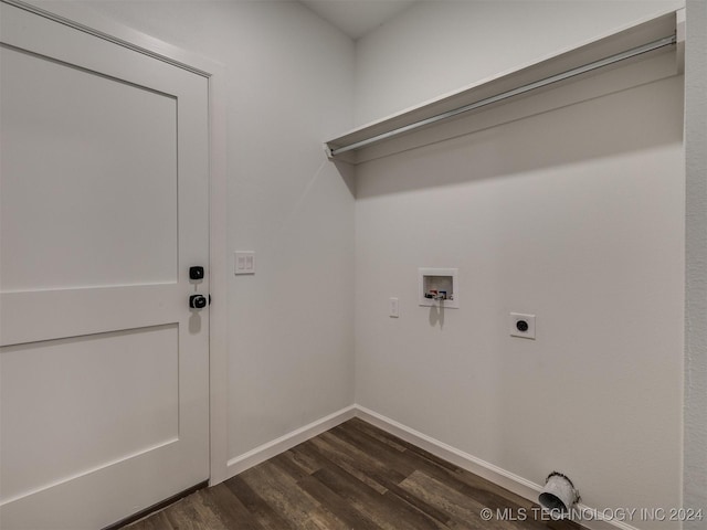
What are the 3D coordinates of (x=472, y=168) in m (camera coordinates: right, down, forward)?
(0.63, -0.51, 1.72)

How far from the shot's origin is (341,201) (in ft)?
7.32

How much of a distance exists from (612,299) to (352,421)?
172 centimetres

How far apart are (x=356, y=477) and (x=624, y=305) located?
147cm

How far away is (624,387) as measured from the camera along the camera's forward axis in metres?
1.29

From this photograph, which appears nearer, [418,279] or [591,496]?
[591,496]

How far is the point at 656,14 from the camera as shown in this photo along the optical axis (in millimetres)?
1006

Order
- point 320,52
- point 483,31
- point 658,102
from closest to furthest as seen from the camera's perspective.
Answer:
point 658,102, point 483,31, point 320,52

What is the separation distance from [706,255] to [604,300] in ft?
3.34

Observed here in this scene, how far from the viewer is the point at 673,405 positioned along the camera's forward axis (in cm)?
120

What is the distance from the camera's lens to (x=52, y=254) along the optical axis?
1.22 meters

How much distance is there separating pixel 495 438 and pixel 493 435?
0.7 inches

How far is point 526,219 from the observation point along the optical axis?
1.54 metres

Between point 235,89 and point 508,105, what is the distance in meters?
1.39

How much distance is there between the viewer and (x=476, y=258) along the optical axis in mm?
1711

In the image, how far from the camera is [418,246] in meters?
1.96

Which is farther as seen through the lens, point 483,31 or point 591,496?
point 483,31

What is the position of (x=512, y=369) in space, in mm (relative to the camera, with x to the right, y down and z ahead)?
(781, 514, 1590)

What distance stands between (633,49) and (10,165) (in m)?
2.26

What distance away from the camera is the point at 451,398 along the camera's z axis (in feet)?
5.97

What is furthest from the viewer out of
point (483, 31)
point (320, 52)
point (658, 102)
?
point (320, 52)

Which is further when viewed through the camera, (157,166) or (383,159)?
(383,159)

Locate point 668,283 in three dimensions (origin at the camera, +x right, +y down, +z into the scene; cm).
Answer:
(117, 7, 120)
